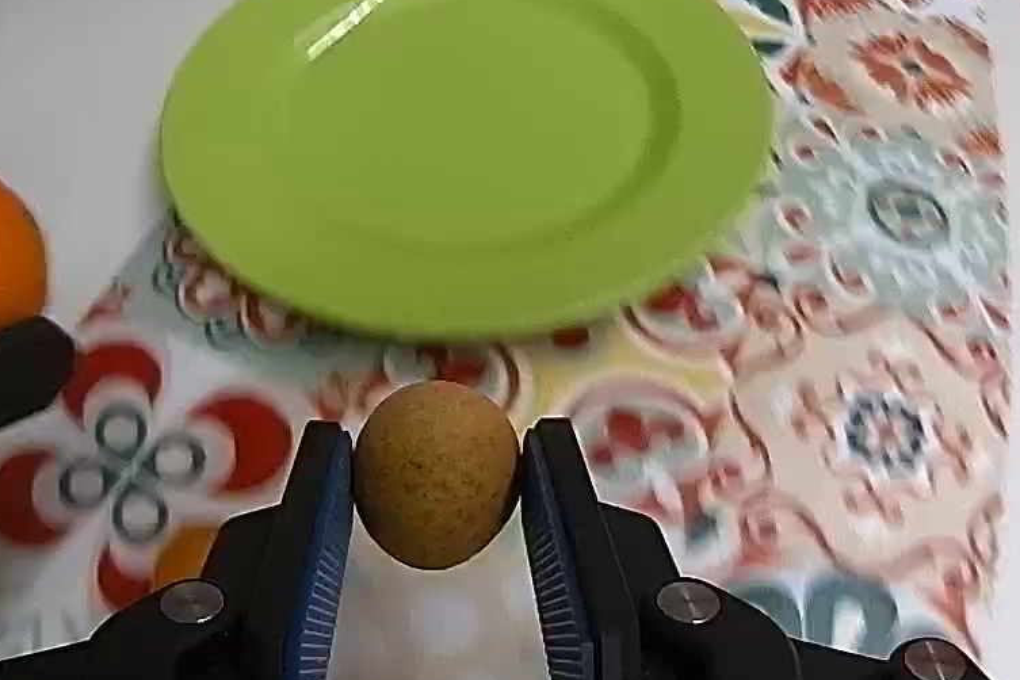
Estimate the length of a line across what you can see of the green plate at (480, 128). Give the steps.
Real size: about 21.2 cm
Edge pixels: (161, 132), (768, 132)
Size in pixels = 768 - 161 = 607 px
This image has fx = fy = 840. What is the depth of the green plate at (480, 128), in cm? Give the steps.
Distance = focal length * real size / size in pixels = 840 * 21.2 / 607 = 29.3 cm
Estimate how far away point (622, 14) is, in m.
0.326
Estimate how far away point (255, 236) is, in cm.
25.8
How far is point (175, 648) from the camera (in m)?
0.071
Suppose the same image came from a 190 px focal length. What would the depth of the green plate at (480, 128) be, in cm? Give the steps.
Distance = focal length * real size / size in pixels = 190 * 21.2 / 607 = 6.6 cm
